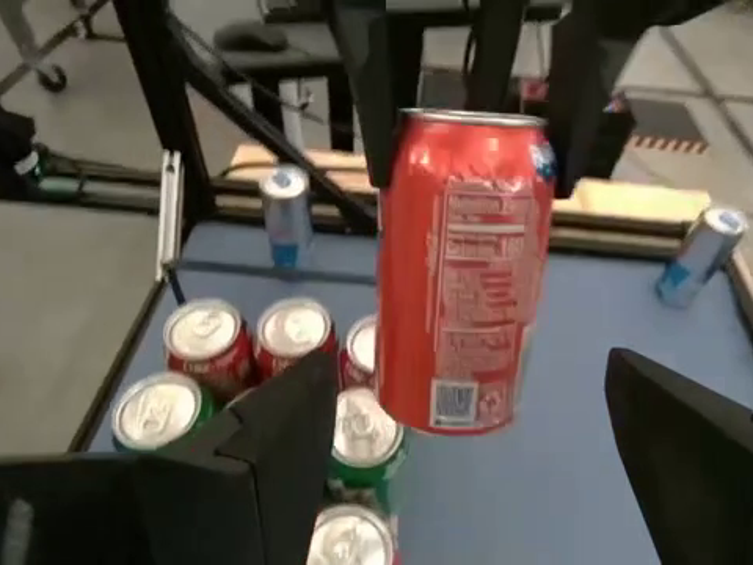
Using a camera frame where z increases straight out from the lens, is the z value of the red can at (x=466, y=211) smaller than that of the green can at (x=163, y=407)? Yes
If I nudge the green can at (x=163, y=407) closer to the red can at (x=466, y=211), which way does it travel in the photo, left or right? Right
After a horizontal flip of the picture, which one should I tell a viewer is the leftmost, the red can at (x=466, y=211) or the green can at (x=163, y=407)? The red can
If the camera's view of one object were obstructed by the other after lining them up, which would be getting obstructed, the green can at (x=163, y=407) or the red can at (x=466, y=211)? The green can
